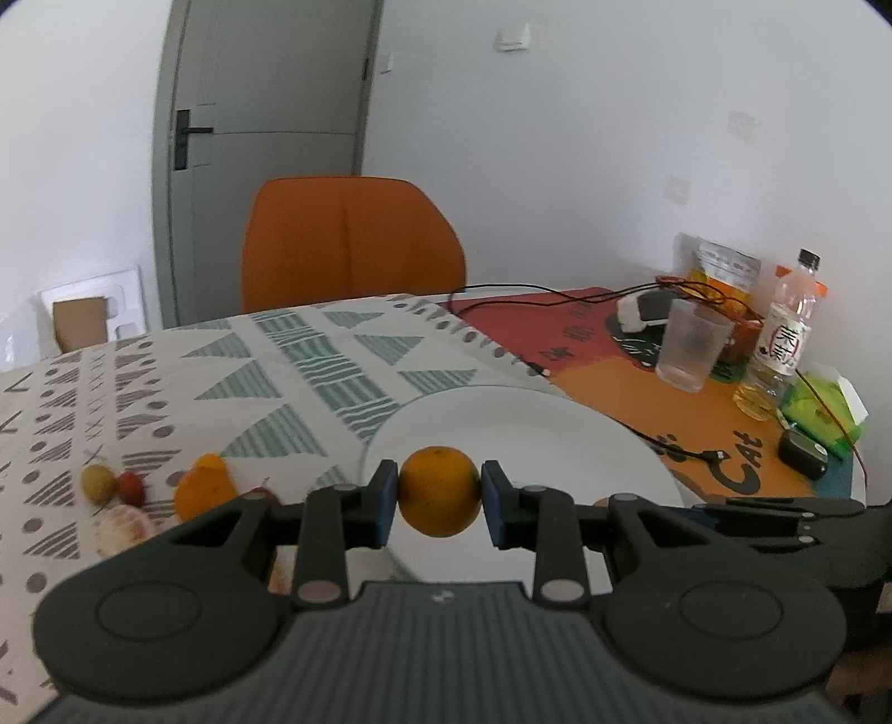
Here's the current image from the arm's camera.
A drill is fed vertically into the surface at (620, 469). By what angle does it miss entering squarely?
around 39 deg
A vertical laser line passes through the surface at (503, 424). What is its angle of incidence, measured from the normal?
around 33 deg
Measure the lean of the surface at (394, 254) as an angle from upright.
around 20 deg
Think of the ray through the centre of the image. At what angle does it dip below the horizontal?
around 27 deg
